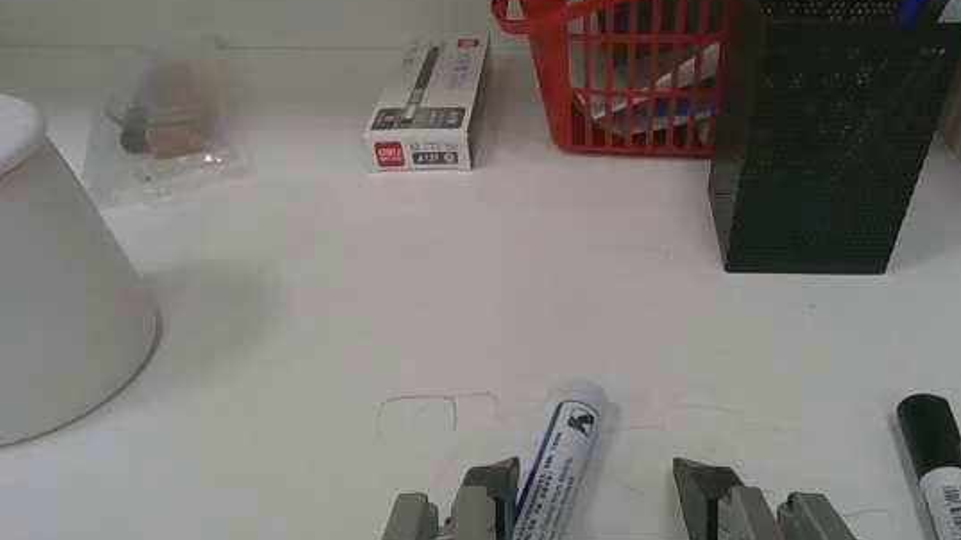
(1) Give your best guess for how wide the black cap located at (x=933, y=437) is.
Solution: Around 1.7 cm, I'd say.
